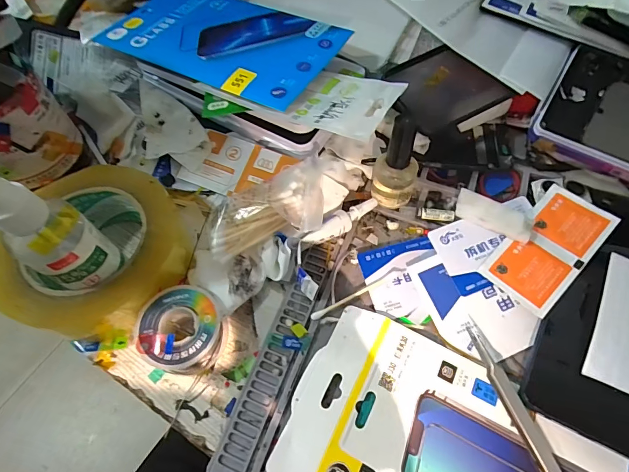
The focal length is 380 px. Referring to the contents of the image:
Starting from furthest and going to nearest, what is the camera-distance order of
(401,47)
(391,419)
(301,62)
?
(401,47), (301,62), (391,419)

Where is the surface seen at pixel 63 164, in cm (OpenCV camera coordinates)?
(-20.5, -5.8, 30.5)

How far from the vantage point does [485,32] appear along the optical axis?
1.073 ft

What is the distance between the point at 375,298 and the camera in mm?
275

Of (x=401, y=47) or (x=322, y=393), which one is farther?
(x=401, y=47)

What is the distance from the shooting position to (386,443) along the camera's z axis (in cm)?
22.8

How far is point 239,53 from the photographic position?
31.4 cm

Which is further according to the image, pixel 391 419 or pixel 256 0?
pixel 256 0

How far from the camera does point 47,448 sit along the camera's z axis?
90.7 cm

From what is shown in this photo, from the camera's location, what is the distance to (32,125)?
269mm

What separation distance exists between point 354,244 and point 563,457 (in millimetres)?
183

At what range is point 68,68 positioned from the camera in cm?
37.5

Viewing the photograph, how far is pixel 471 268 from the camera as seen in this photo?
0.902 feet

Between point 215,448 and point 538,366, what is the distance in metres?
0.273

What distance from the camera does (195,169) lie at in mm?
312

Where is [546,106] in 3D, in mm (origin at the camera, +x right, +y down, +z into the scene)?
(191, -107, 308)

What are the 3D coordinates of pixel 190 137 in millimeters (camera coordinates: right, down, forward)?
(-108, -86, 326)

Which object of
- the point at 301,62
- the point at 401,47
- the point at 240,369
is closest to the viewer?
the point at 240,369

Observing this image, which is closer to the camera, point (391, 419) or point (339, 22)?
point (391, 419)

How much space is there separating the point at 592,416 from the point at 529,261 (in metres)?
0.150

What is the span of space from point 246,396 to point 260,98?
211 millimetres

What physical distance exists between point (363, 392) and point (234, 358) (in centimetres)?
9.1

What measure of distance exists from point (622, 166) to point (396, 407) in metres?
0.250
